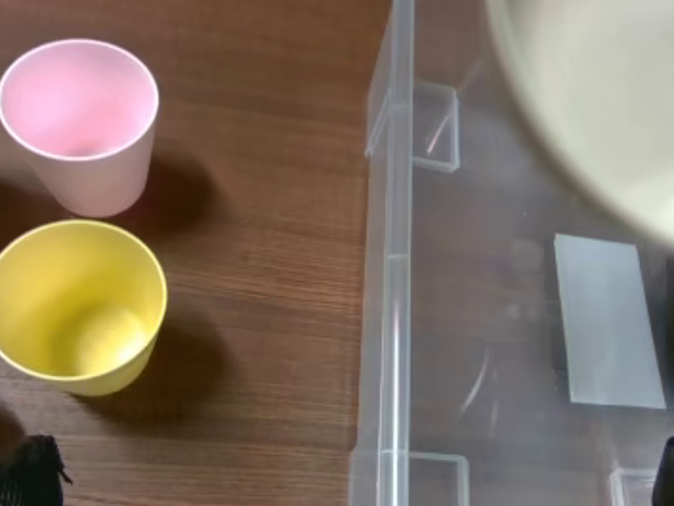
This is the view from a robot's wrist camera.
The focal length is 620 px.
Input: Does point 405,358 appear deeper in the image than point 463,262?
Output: No
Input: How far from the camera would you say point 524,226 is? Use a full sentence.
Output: From where the picture was taken, point 524,226 is about 17.6 inches away.
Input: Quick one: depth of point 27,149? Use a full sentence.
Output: In camera coordinates, point 27,149 has a depth of 12.0 inches.
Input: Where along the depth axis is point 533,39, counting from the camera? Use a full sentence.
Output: Seen from the camera, point 533,39 lies at a depth of 9.7 inches.
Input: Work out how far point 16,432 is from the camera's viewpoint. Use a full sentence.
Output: The estimated depth of point 16,432 from the camera is 12.8 inches.
